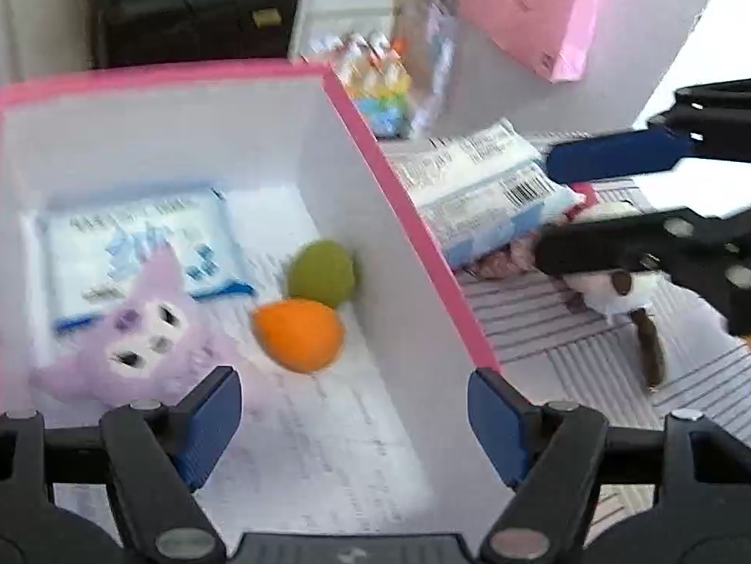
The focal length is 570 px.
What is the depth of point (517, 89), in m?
1.168
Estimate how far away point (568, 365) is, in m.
0.379
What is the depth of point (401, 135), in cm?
148.1
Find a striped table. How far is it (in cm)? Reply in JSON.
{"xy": [591, 324], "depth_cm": 40.9}
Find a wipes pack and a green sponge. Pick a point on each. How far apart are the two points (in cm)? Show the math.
Wipes pack: at (139, 249), depth: about 33.6 cm
Green sponge: at (321, 273), depth: about 32.6 cm
Difference across the image: about 11.5 cm
Depth difference = 33.6 - 32.6 = 1.0 cm
Distance = sqrt(difference across the image^2 + depth difference^2) = sqrt(11.5^2 + 1.0^2) = 11.5 cm
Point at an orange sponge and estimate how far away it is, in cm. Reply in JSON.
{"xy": [298, 335], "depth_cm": 30.8}
